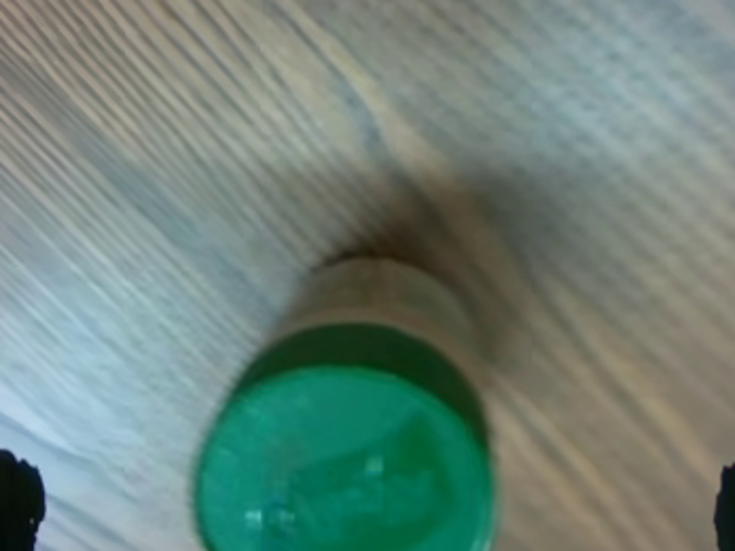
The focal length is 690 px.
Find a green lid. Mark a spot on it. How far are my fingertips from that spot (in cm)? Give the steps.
Where the fingertips would meet: pixel (388, 491), depth ≈ 9.5 cm
Green lid: pixel (346, 484), depth ≈ 13.3 cm
Forward = object depth − fingertip depth = 13.3 − 9.5 = 3.8 cm
Right of the fingertips ≈ -0.8 cm
Down from the fingertips ≈ 1.3 cm
Straight-line distance = √(forward² + right² + down²) = √(3.8² + (-0.8)² + 1.3²) = 4.1 cm
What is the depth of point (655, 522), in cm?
23.4
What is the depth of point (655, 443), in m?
0.23
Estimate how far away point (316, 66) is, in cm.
20.5
